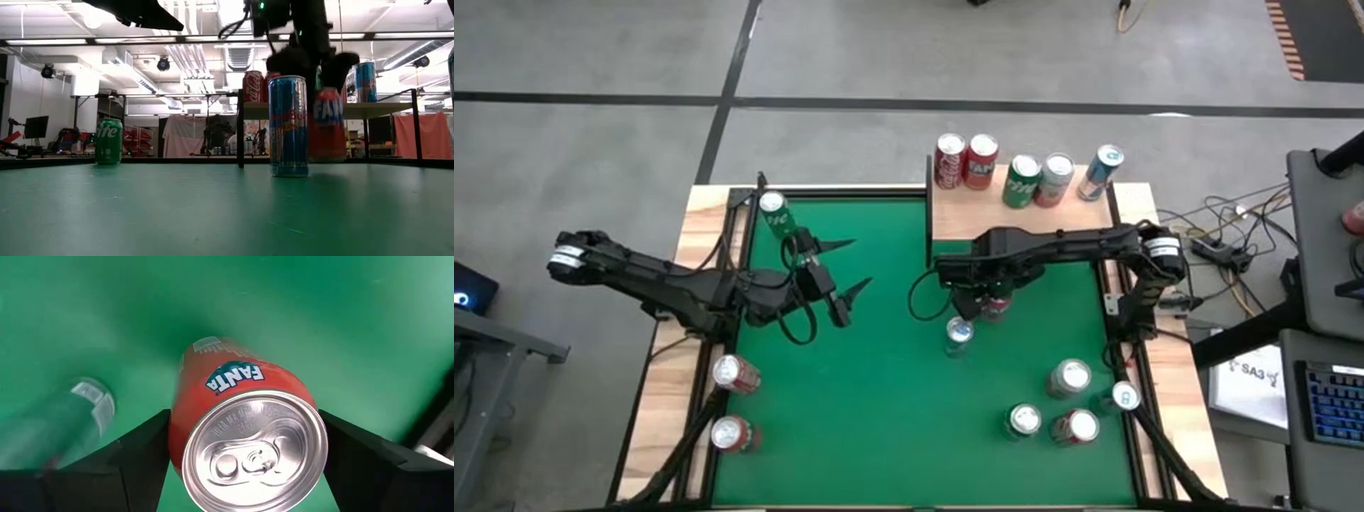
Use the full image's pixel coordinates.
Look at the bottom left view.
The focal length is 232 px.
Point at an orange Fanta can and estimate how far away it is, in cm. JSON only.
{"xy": [245, 434], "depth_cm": 7.9}
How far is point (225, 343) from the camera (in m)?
0.161
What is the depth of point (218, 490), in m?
0.084
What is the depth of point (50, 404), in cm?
13.9
